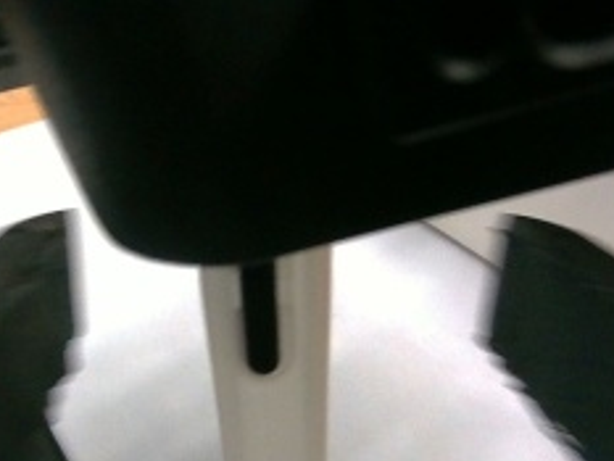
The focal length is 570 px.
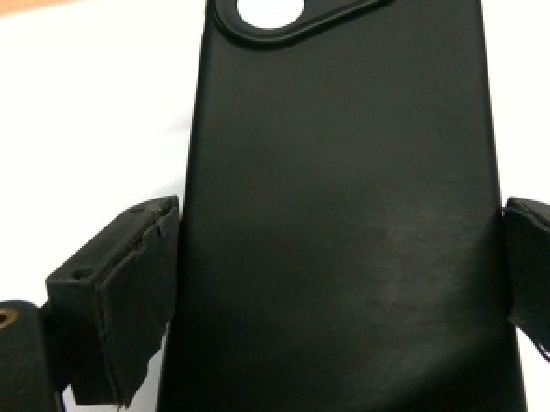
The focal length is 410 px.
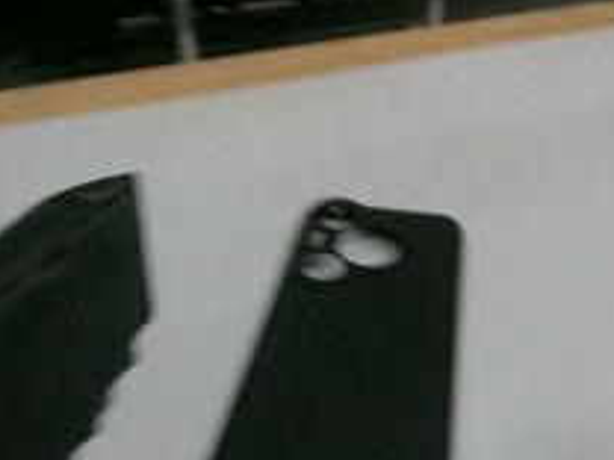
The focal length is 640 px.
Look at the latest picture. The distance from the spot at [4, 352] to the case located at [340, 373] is 179 millimetres.
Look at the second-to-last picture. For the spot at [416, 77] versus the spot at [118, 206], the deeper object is the spot at [118, 206].
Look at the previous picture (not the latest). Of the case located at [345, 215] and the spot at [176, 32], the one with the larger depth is the spot at [176, 32].
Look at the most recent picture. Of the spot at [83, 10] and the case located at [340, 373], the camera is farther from the spot at [83, 10].
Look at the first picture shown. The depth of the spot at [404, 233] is 376 millimetres.
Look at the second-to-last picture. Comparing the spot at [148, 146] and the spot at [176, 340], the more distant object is the spot at [148, 146].
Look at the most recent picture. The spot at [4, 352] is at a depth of 67 millimetres.
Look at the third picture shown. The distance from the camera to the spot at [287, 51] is 536 millimetres.
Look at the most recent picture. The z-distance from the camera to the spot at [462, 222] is 318 millimetres.
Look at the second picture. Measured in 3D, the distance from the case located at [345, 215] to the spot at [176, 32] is 223 millimetres.
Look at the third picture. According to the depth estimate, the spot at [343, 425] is 220 millimetres from the camera.
